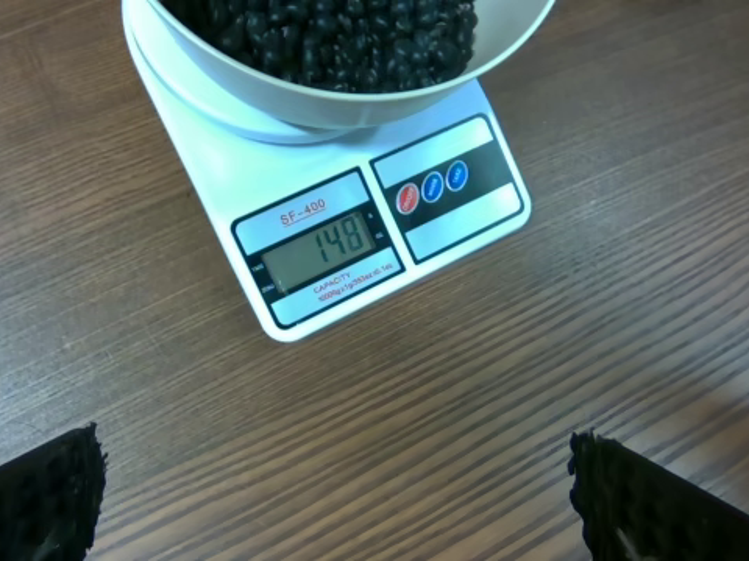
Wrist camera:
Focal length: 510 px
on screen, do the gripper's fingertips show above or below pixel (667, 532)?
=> above
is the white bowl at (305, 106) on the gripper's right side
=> nope
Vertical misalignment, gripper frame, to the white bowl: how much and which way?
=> up 5.0 cm
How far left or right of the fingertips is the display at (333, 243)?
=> left 0.8 cm
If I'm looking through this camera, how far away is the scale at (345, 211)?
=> 24.2 cm
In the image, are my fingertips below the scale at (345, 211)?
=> yep
